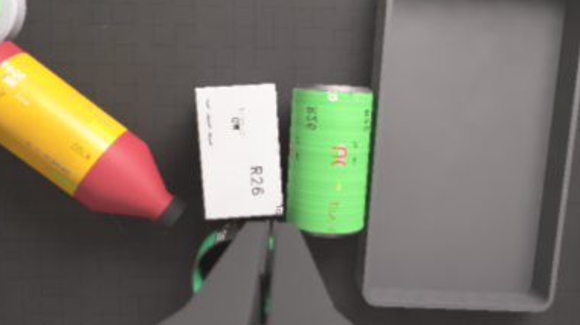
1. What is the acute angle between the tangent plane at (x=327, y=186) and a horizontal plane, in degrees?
About 6 deg
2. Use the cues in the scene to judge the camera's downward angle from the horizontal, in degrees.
About 82 deg
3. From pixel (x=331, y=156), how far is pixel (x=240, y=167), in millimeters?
About 73 millimetres
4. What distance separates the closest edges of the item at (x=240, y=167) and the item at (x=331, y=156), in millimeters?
About 6 millimetres
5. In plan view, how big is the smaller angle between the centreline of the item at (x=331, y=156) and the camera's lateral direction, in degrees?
About 87 deg
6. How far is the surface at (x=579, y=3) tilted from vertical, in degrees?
About 1 deg
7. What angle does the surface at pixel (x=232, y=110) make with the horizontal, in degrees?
About 0 deg
